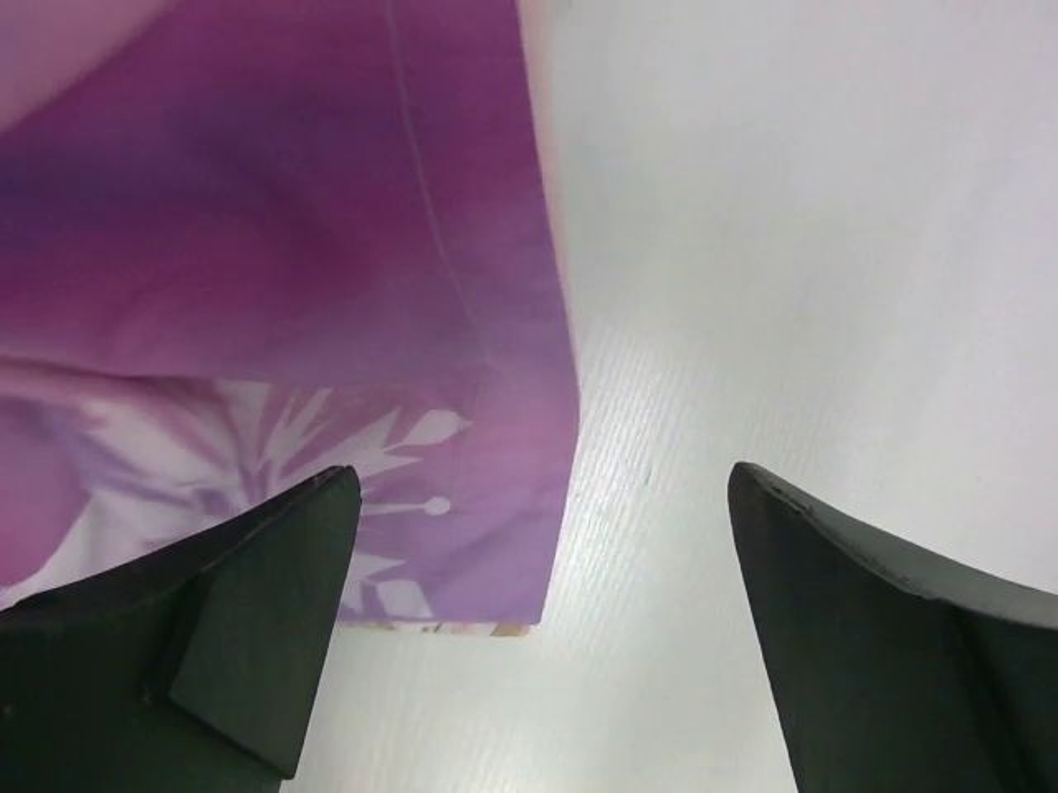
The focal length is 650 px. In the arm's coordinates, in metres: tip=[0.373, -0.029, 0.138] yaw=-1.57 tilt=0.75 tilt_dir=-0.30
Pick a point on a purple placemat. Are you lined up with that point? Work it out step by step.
Purple placemat: at (329, 248)
Where the gripper would land if lowered straight down: (469, 401)
Error right in the picture ≈ -0.050 m
Error up in the picture ≈ 0.059 m
Picture right, in the arm's axes = (cos(yaw), sin(yaw)) = (cos(-1.57), sin(-1.57)) = (0.001, -1.000)
Picture up, in the arm's axes = (-sin(yaw), cos(yaw)) = (1.000, 0.001)
Move = error right × picture right + error up × picture up = -0.050 × (0.001, -1.000) + 0.059 × (1.000, 0.001) = (0.059, 0.050) m
New position = tip + move = (0.373, -0.029) + (0.059, 0.050) = (0.432, 0.021) m
Distance to move = √(0.059² + 0.050²) = 0.077 m
Lined up (within 0.02 m)? 0.077 ≥ 0.02, so no
